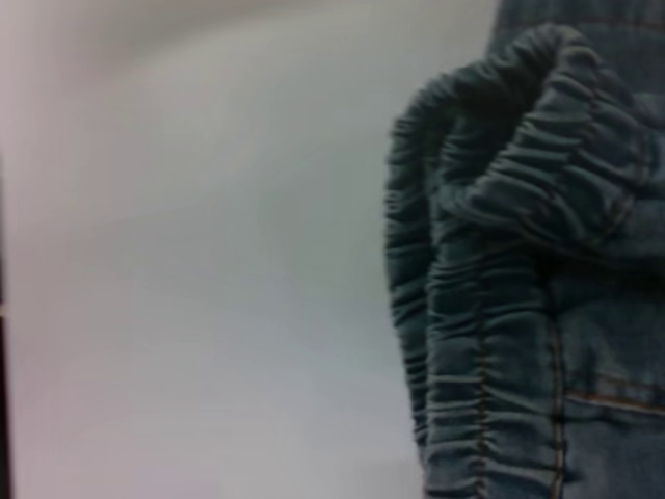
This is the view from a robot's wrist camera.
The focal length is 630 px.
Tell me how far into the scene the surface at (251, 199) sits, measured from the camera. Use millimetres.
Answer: Roughly 269 mm.
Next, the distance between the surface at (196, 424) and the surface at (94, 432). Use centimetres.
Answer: Roughly 4.3 cm.
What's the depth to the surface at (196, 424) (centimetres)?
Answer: Roughly 25.4 cm.
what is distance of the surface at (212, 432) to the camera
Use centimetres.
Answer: Roughly 25.2 cm.
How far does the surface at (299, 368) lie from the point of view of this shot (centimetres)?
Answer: Roughly 25.3 cm.
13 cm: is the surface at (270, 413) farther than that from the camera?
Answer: Yes.
